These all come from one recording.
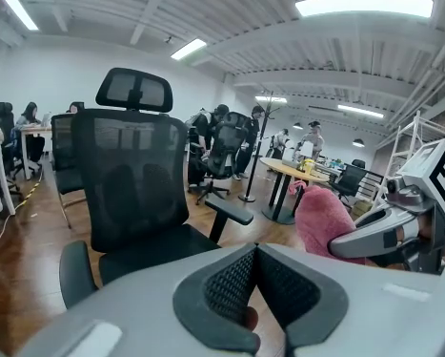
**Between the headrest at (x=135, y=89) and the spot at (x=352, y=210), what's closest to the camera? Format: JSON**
{"answer": "headrest at (x=135, y=89)"}

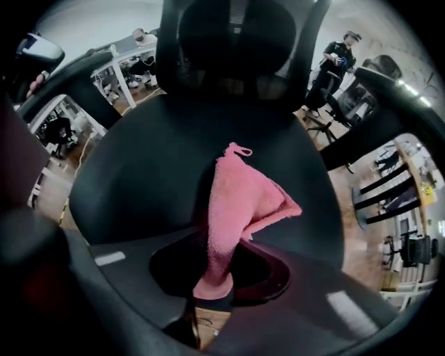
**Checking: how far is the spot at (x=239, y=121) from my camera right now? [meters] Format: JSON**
{"answer_m": 0.19}

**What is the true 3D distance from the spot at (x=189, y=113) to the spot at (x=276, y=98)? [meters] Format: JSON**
{"answer_m": 0.26}

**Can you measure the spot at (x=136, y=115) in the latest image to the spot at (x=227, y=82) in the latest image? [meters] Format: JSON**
{"answer_m": 0.27}

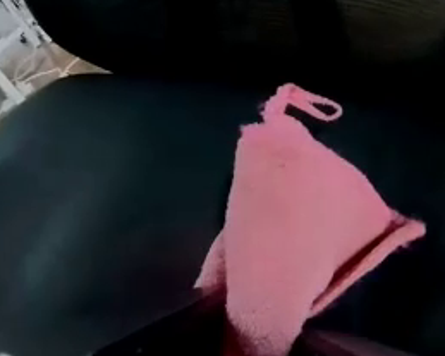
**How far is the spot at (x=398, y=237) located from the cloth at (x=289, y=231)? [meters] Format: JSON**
{"answer_m": 0.05}

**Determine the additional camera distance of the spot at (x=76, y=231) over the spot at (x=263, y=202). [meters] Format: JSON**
{"answer_m": 0.06}

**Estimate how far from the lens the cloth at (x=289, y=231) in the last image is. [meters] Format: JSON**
{"answer_m": 0.09}

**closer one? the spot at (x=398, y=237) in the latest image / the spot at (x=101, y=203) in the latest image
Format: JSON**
{"answer": "spot at (x=398, y=237) in the latest image"}

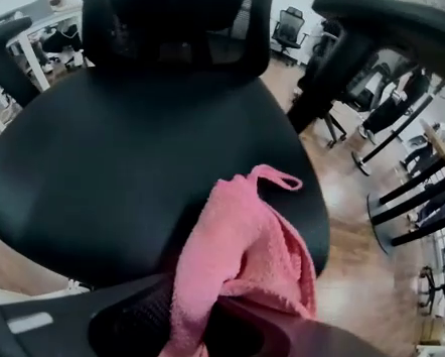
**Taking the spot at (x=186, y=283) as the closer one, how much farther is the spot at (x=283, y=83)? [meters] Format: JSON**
{"answer_m": 1.79}

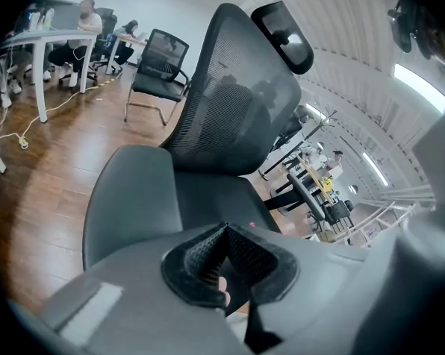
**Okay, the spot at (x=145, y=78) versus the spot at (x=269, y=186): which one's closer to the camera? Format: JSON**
{"answer": "spot at (x=145, y=78)"}

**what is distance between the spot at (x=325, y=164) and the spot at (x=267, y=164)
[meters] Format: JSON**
{"answer_m": 1.29}

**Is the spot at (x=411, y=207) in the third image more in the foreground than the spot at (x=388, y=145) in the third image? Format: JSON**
{"answer": true}

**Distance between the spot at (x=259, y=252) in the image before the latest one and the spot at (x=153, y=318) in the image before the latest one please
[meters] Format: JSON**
{"answer_m": 0.07}

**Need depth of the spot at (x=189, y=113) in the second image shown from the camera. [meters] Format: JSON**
{"answer_m": 0.20}

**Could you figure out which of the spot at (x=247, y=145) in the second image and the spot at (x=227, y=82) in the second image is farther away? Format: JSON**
{"answer": "spot at (x=227, y=82) in the second image"}

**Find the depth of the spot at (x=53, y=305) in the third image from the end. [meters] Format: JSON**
{"answer_m": 0.13}

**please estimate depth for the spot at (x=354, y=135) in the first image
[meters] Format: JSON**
{"answer_m": 3.96}

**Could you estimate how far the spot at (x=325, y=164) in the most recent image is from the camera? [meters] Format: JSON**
{"answer_m": 1.42}

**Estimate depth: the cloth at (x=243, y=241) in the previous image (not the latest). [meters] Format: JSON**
{"answer_m": 0.09}

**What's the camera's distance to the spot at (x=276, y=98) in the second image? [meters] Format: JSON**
{"answer_m": 0.25}

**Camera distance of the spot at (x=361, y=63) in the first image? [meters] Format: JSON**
{"answer_m": 1.48}

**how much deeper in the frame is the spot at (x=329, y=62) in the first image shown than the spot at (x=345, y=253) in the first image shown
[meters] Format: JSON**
{"answer_m": 1.92}

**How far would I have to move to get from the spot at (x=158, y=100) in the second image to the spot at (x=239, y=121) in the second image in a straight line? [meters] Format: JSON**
{"answer_m": 0.25}

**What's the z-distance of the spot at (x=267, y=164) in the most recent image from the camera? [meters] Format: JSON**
{"answer_m": 2.58}

